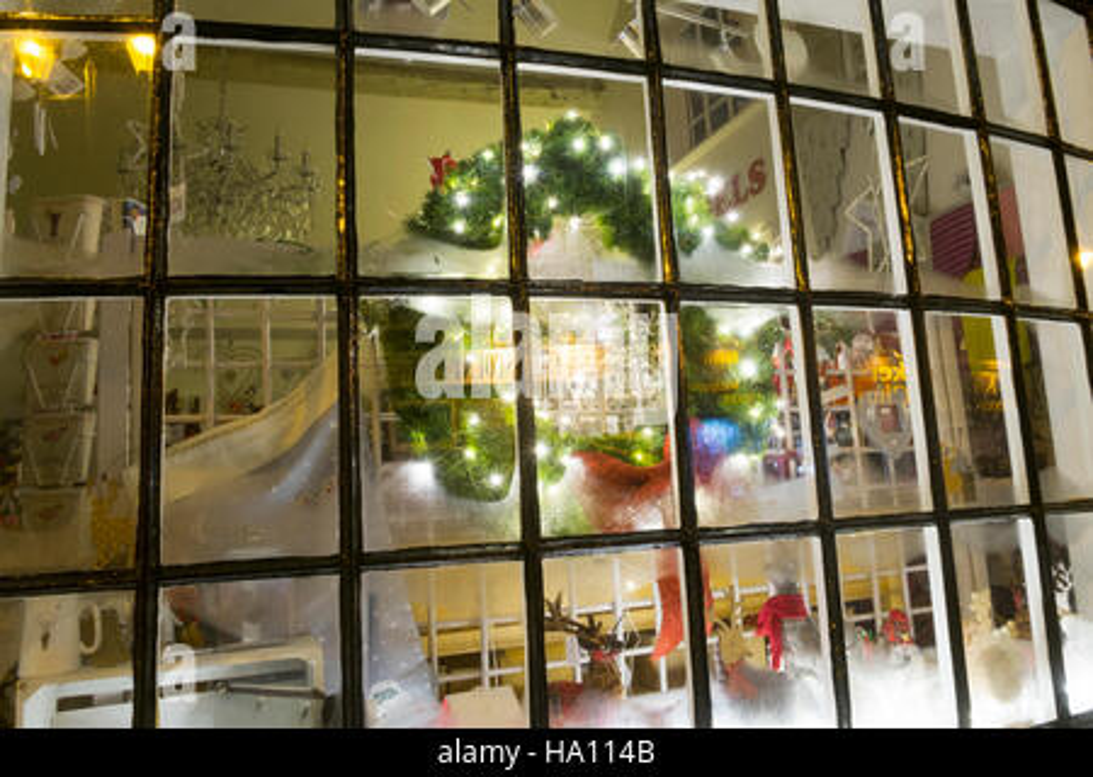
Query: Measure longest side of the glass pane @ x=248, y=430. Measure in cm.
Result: Roughly 33.0 cm.
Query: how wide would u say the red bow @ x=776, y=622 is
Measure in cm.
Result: Roughly 7.0 cm.
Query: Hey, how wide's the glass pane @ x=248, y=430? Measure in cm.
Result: Roughly 22.1 cm.
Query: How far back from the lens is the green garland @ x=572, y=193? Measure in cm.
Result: Roughly 112.2 cm.
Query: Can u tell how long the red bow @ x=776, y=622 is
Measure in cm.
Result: Roughly 11.5 cm.
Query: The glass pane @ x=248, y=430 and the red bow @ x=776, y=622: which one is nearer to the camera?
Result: The glass pane.
